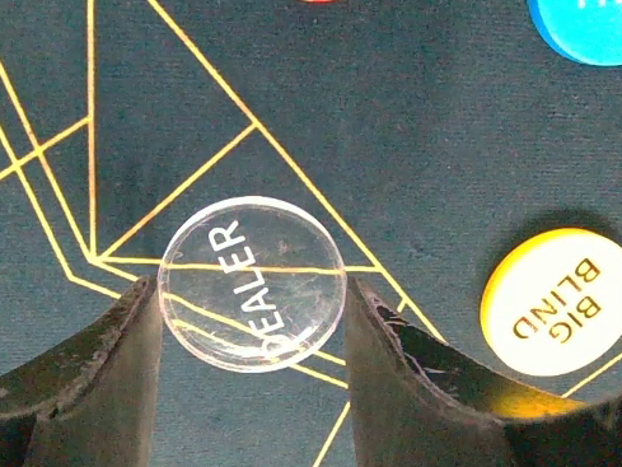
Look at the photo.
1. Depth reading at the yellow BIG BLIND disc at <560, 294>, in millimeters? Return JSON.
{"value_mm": 170}
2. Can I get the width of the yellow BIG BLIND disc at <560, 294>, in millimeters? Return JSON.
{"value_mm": 50}
